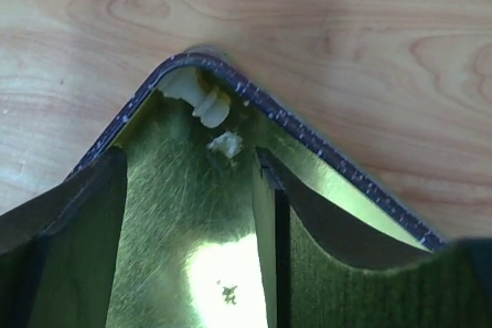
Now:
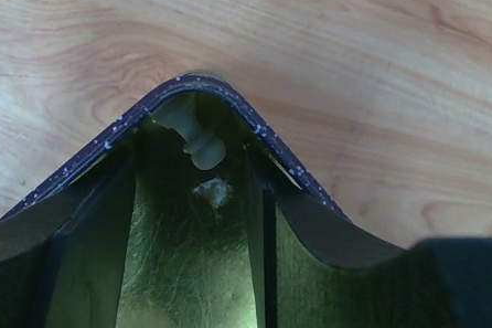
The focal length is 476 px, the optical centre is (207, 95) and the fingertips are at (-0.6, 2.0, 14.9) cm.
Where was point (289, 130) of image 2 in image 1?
out of view
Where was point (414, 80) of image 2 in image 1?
out of view
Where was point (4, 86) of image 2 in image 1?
[31, 1]
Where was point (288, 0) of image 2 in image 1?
out of view
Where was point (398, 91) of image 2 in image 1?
out of view
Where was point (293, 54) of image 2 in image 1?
out of view
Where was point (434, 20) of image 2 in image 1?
out of view
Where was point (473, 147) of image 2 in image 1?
out of view
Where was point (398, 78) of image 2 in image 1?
out of view
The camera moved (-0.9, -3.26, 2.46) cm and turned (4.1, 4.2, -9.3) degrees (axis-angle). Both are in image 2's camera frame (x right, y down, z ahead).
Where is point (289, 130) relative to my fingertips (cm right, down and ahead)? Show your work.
In image 1: out of view, so can't triangulate
Estimated depth ≈ 16.0 cm
Right of the camera = (x − centre x) × depth ÷ focal length = (289 − 207) × 16.0 ÷ 476 = 2.8 cm
Down from the camera = (y − centre y) × depth ÷ focal length = (130 − 95) × 16.0 ÷ 476 = 1.2 cm
Offset = (right, down, depth) − fingertips = (2.8, 1.2, 16.0) − (-0.6, 2.0, 14.9) = (3.4, -0.8, 1.1) cm
Would the fingertips close on that exact spot? maybe
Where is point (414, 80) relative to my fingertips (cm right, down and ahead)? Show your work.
In image 1: out of view, so can't triangulate
Estimated depth ≈ 15.8 cm
Right of the camera = (x − centre x) × depth ÷ focal length = (414 − 207) × 15.8 ÷ 476 = 6.9 cm
Down from the camera = (y − centre y) × depth ÷ focal length = (80 − 95) × 15.8 ÷ 476 = -0.5 cm
Offset = (right, down, depth) − fingertips = (6.9, -0.5, 15.8) − (-0.6, 2.0, 14.9) = (7.5, -2.5, 0.9) cm
Would the fingertips close on that exact spot? no
